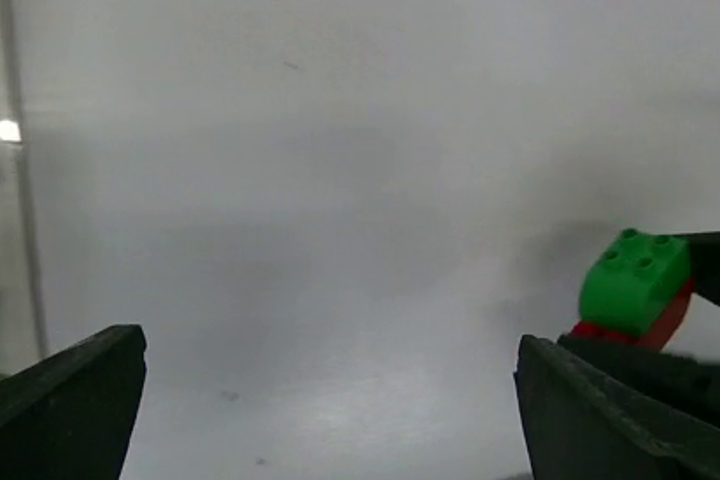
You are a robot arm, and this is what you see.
**What does the green brick at <640, 272> measure across?**
Close to 3.5 cm.

**how long the green brick at <640, 272> in real life**
About 5.0 cm.

**depth from camera for the green brick at <640, 272>**
Estimated at 30.2 cm.

